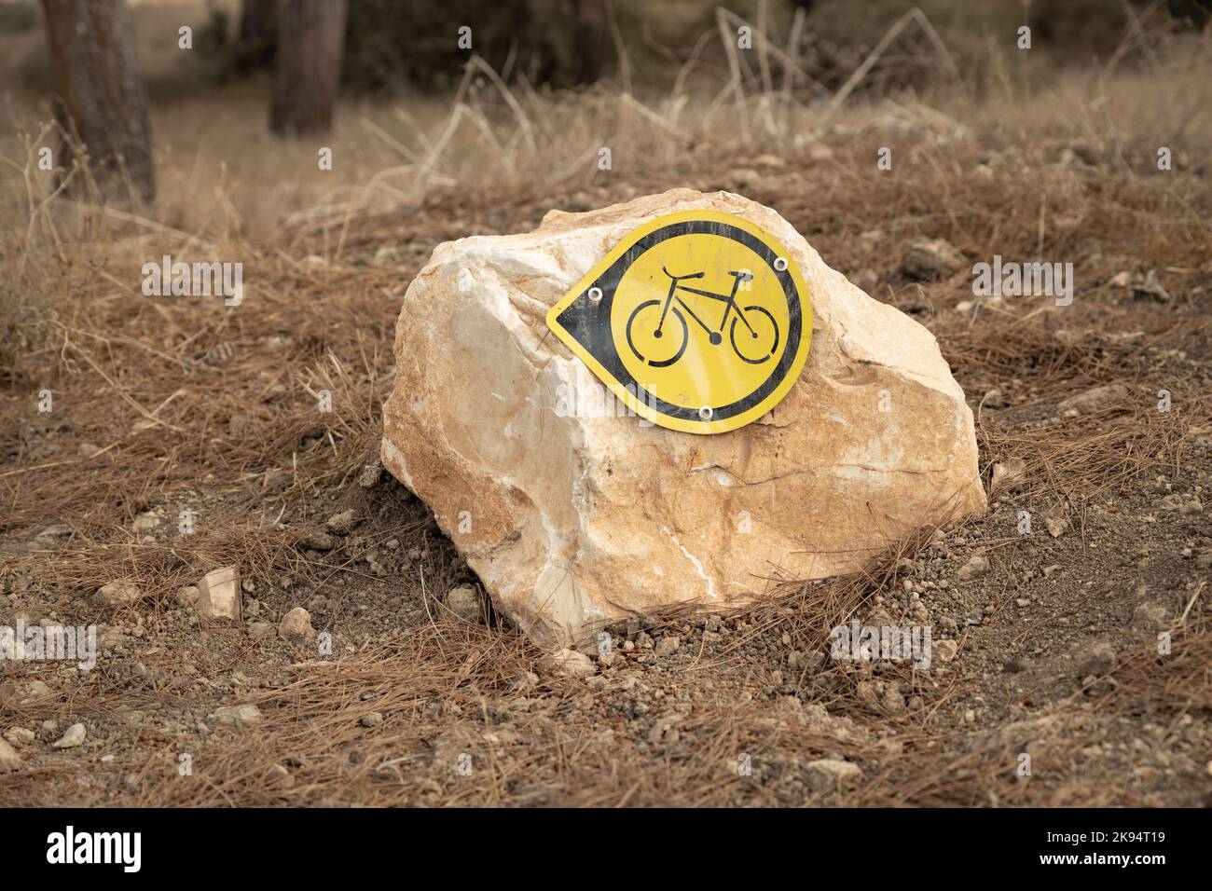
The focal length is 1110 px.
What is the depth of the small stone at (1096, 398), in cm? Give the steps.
Edges: (1058, 412), (1126, 387)
Actual size: about 20.3 cm
Size in the image = sqrt((1126 - 1058)^2 + (412 - 387)^2) = 72 px
Depth = focal length * actual size / size in the image = 1110 * 20.3 / 72 = 313.0 cm
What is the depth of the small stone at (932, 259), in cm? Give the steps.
Edges: (900, 260), (966, 259)
Actual size: about 23.6 cm
Size in the image = sqrt((966 - 900)^2 + (260 - 259)^2) = 66 px
Depth = focal length * actual size / size in the image = 1110 * 23.6 / 66 = 396.9 cm
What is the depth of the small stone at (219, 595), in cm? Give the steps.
Edges: (220, 567), (220, 619)
Actual size: about 12.3 cm
Size in the image = 619 - 567 = 52 px
Depth = focal length * actual size / size in the image = 1110 * 12.3 / 52 = 262.6 cm
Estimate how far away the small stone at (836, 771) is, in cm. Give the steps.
Edges: (806, 777), (860, 768)
Actual size: about 9.9 cm
Size in the image = sqrt((860 - 806)^2 + (777 - 768)^2) = 55 px
Depth = focal length * actual size / size in the image = 1110 * 9.9 / 55 = 199.8 cm
